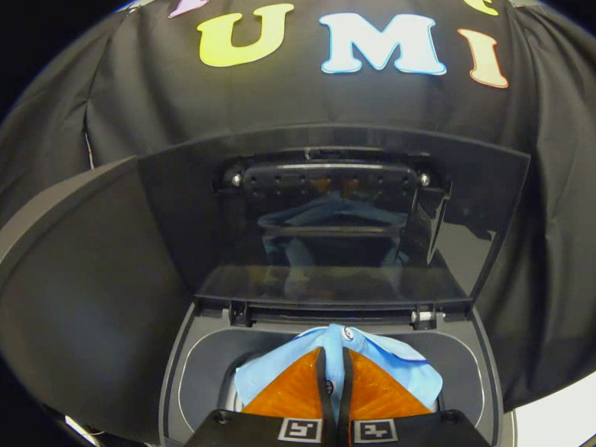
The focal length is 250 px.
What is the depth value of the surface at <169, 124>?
28.0 inches

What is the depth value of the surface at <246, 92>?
25.8 inches

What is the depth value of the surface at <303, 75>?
23.9 inches

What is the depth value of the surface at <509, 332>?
22.4 inches

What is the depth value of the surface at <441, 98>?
22.1 inches

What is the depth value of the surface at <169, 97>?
25.9 inches

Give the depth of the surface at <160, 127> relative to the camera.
28.0 inches

